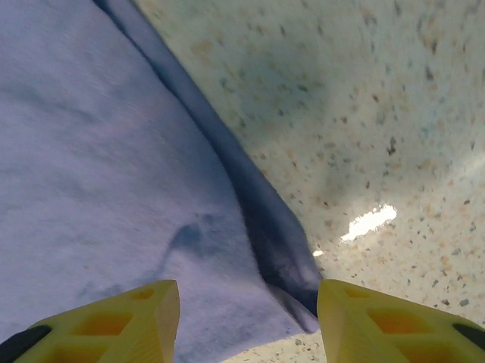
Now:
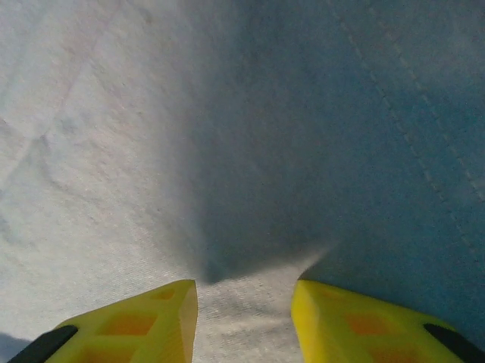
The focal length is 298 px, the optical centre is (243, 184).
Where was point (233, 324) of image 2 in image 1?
out of view
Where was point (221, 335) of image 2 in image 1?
out of view
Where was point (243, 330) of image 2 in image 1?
out of view
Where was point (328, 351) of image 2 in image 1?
on the gripper
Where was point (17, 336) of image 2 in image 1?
out of view
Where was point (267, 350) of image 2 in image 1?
out of view
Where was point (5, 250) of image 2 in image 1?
out of view
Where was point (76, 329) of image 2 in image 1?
on the gripper
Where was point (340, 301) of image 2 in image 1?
on the gripper
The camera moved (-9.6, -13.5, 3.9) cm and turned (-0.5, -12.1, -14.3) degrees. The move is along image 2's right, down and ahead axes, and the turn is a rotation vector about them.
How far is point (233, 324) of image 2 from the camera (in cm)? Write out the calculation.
Same point in image 1: out of view, so can't triangulate
Depth by eye ≈ 10.5 cm
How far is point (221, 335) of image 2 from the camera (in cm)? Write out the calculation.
Same point in image 1: out of view, so can't triangulate
Depth by eye ≈ 10.9 cm
